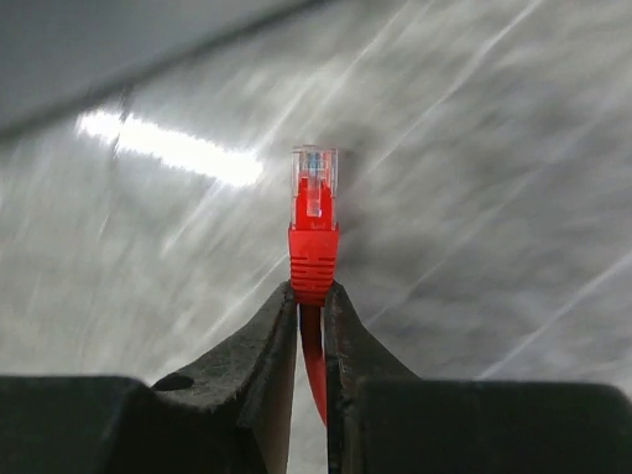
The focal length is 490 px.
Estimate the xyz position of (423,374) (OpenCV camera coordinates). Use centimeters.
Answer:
(3.6, 4.6, 16.2)

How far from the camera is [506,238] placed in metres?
0.14

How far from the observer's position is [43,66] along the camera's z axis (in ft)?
0.45

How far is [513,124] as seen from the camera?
13.1 centimetres

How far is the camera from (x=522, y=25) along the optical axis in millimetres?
122

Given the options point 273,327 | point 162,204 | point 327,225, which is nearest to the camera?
point 273,327

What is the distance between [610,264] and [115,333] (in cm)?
16.0

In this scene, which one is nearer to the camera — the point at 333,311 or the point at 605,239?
the point at 333,311

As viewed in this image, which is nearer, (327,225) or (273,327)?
(273,327)

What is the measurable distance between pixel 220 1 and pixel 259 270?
77 mm

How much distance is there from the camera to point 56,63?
0.451ft

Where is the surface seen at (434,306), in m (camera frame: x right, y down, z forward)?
(0.037, 0.022, 0.152)

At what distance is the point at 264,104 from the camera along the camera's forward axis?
0.445 ft

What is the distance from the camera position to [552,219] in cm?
13.9

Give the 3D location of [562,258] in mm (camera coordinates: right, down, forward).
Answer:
(73, 6, 143)

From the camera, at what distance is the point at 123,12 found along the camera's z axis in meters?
0.13

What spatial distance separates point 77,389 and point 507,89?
4.95 inches

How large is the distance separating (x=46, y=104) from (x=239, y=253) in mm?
70

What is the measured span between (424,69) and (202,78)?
0.06 metres

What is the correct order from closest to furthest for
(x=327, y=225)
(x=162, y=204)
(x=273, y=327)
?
(x=273, y=327) → (x=327, y=225) → (x=162, y=204)

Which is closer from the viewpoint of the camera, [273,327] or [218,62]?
[273,327]

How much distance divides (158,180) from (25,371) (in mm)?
94

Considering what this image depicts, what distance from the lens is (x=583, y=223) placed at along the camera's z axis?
13.8 centimetres
